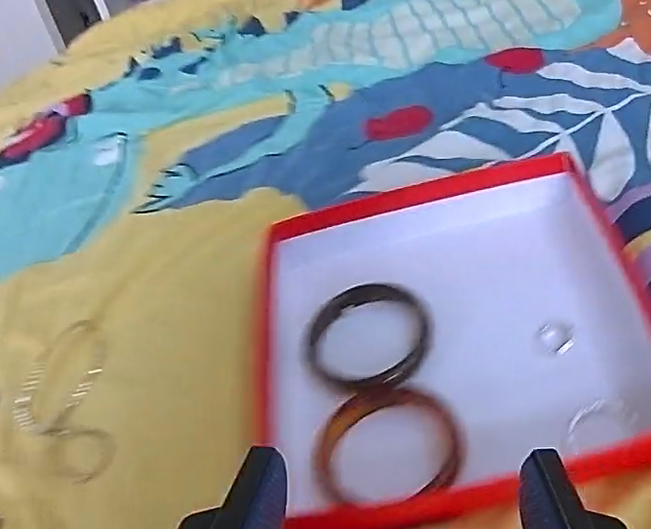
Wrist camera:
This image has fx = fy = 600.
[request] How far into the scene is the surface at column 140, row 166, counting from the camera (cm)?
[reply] 61.3
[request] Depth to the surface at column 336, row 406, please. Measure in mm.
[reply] 319
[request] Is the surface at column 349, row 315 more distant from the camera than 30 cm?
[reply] yes
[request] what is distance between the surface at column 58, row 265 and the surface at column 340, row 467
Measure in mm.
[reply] 356
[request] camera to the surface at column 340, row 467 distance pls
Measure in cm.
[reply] 29.2
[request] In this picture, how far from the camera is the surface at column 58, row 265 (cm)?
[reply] 52.0
